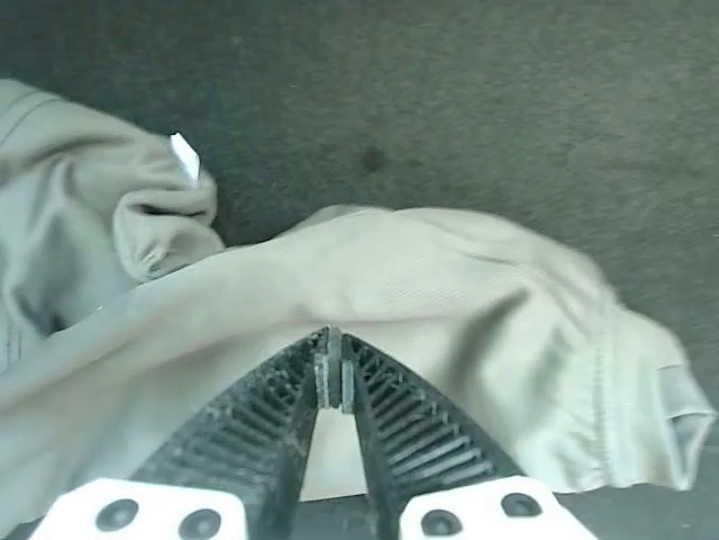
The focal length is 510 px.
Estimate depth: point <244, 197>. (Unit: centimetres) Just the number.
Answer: 21.5
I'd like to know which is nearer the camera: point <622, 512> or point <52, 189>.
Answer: point <52, 189>
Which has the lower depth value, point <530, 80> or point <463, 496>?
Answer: point <463, 496>
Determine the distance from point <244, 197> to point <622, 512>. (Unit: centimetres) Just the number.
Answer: 22.1
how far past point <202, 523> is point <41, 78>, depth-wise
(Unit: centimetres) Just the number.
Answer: 14.5
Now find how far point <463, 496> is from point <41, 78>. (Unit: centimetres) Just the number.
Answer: 22.9
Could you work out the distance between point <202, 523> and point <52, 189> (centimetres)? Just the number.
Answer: 13.3
